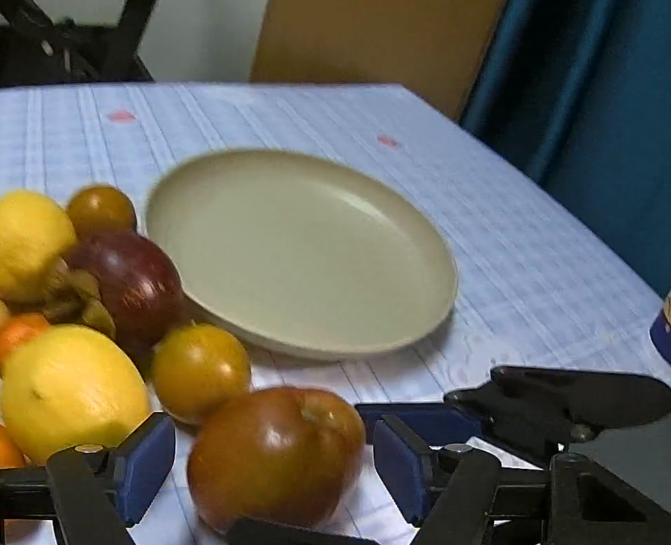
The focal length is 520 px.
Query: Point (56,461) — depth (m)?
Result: 0.085 m.
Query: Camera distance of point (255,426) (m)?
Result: 0.161 m.
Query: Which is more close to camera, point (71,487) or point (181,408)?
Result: Point (71,487).
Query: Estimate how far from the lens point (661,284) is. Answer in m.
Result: 0.510 m.
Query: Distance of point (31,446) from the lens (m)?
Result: 0.147 m.
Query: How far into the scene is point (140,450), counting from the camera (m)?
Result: 0.105 m.
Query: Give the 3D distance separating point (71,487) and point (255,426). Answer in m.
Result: 0.088 m.
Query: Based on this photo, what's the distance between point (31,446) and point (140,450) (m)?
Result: 0.075 m.
